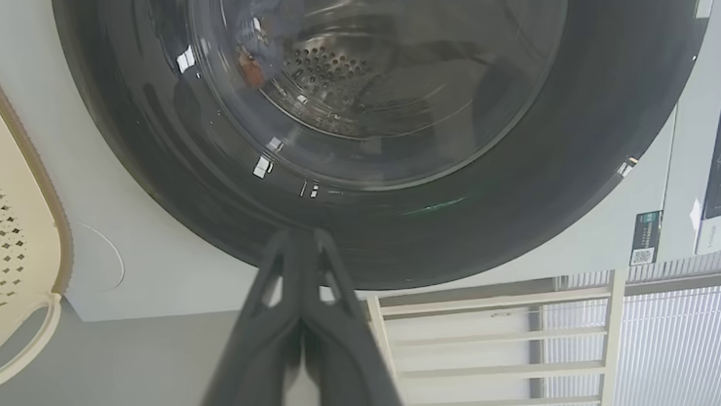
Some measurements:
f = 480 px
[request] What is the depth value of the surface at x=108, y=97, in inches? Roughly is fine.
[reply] about 15 inches
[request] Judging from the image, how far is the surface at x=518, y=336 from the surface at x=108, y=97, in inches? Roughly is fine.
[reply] about 69 inches
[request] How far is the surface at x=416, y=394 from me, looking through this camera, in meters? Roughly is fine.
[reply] about 2.01 meters
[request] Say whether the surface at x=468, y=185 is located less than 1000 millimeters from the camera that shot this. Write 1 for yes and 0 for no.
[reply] 1
